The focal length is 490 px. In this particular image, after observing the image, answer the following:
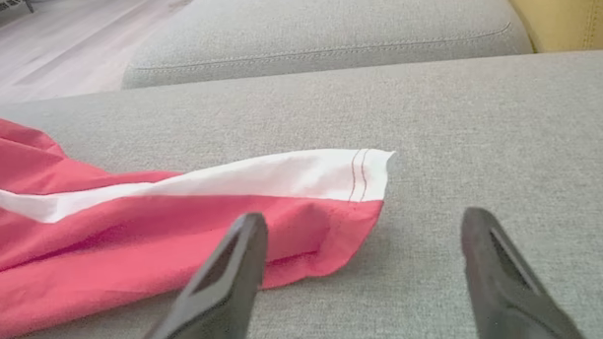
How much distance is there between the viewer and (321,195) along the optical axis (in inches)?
8.39

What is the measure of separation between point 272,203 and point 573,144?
0.17 meters

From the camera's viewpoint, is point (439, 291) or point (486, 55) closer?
point (439, 291)

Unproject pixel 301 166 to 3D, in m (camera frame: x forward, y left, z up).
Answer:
(0.221, 0.000, 0.001)

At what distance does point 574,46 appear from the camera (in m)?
0.53

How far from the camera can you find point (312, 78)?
41.6cm

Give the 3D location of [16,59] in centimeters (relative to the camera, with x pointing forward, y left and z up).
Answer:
(217.7, 119.0, 45.9)

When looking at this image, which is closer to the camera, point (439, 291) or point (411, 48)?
point (439, 291)

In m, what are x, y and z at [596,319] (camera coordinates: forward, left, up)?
(0.162, -0.106, -0.054)

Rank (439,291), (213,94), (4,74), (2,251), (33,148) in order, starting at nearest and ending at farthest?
1. (439,291)
2. (2,251)
3. (33,148)
4. (213,94)
5. (4,74)

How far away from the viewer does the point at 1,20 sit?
9.708ft

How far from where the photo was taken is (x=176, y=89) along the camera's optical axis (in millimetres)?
450

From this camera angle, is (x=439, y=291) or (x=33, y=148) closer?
(x=439, y=291)

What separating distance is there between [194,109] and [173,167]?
9.3cm

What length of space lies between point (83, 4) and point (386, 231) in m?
3.20

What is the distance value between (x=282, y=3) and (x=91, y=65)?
4.676 ft

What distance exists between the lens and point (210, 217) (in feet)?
0.74

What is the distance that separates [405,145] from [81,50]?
2.11m

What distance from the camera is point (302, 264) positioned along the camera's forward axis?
20.4 centimetres

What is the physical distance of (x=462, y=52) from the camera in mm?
574

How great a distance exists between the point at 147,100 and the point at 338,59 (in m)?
0.26

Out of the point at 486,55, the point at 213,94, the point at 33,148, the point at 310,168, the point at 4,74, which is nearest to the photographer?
the point at 310,168

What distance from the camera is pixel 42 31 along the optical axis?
2535 mm
